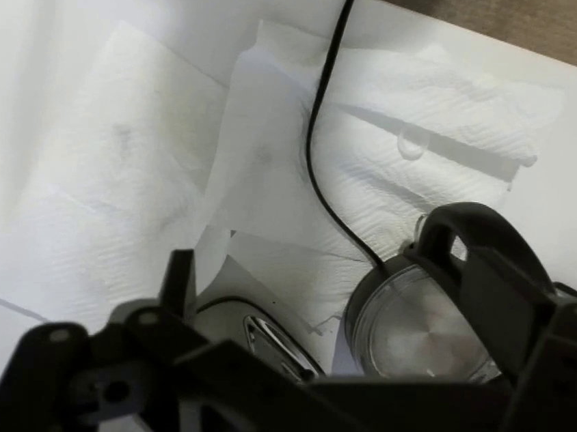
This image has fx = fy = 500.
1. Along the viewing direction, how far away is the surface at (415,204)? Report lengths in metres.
0.501 m
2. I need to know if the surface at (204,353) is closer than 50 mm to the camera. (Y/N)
N
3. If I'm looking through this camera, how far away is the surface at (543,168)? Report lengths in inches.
20.7 in
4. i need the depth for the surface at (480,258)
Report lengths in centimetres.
15.7 cm
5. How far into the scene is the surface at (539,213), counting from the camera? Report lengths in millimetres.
537 mm
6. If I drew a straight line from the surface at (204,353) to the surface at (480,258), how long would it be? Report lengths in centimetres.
9.7 cm
